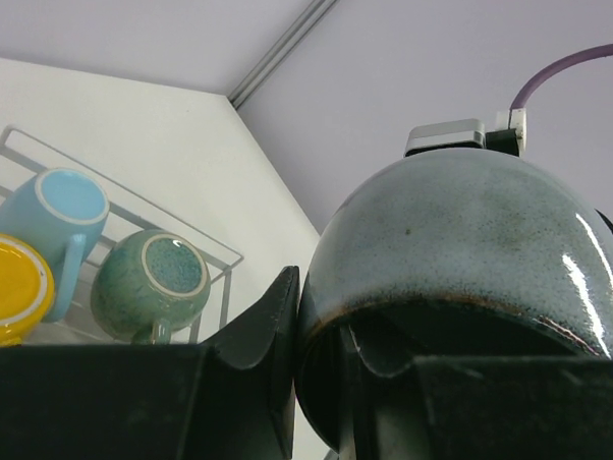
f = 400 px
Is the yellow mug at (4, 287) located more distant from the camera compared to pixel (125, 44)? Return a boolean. false
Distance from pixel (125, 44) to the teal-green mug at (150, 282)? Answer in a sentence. A string stretched from the teal-green mug at (150, 282) to pixel (125, 44) would measure 483 mm.
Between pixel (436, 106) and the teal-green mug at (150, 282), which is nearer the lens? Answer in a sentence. Of the teal-green mug at (150, 282) and pixel (436, 106), the camera is closer to the teal-green mug at (150, 282).
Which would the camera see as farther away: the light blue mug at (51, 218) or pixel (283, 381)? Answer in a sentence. Depth comparison of the light blue mug at (51, 218) and pixel (283, 381): the farther is the light blue mug at (51, 218).
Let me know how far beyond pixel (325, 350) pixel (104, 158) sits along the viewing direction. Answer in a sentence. Taking pixel (325, 350) as the reference, pixel (104, 158) is farther away by 469 mm.
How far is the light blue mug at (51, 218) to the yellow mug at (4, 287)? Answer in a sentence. The distance separating the light blue mug at (51, 218) and the yellow mug at (4, 287) is roughly 60 mm.
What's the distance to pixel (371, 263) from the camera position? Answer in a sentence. The depth of pixel (371, 263) is 91 mm.
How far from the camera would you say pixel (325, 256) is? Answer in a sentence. From the lens, pixel (325, 256) is about 107 mm away.
